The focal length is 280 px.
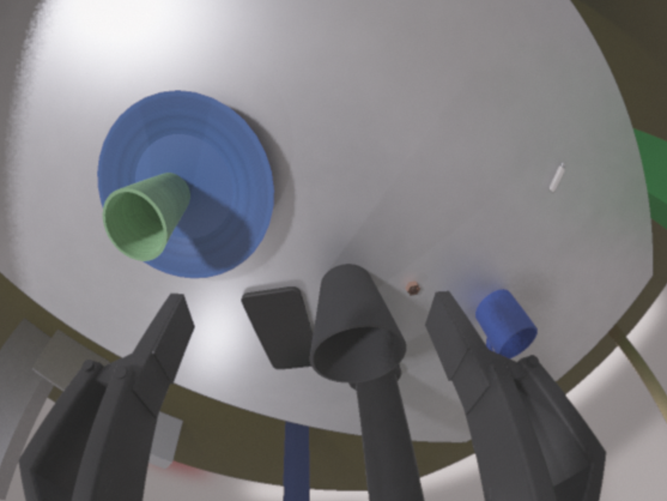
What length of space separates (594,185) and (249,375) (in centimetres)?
64.3

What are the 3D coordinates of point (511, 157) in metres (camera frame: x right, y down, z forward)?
(0.206, -0.106, 0.261)

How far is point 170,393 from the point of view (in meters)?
1.61

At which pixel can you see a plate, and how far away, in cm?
(208, 171), 24.4 cm

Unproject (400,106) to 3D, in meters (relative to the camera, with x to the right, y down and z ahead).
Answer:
(0.064, -0.135, 0.231)

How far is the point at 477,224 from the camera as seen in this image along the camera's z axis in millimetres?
303

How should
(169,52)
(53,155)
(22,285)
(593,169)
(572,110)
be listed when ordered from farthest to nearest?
(22,285), (593,169), (572,110), (53,155), (169,52)

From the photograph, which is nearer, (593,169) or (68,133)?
(68,133)

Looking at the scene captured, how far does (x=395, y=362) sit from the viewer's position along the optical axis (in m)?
0.25

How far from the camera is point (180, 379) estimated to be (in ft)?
1.40

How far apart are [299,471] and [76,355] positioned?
1.74 meters

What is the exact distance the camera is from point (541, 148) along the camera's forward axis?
254 mm

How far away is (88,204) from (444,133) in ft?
1.38

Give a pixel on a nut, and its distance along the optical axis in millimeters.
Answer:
(412, 290), 343 millimeters

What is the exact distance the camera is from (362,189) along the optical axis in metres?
0.27

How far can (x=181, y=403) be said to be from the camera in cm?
168.7

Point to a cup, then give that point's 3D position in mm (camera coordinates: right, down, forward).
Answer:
(357,345), at (28, 106, 296)

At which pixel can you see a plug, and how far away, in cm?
(557, 177), 26.8 cm

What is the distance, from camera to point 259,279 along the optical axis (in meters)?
0.32

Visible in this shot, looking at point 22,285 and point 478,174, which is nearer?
point 478,174

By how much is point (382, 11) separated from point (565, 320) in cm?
64.4

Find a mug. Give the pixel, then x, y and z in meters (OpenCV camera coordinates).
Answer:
[504,324], at (0.234, 0.098, 0.317)

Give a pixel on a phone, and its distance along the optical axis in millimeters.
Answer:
(280, 325), 350 millimeters
